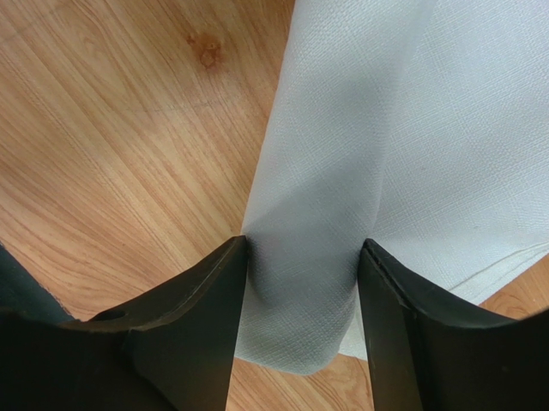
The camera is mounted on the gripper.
- Please say distance from gripper finger tip until the cloth at x=466, y=145. In cm, please.
- The gap is 8.3 cm.
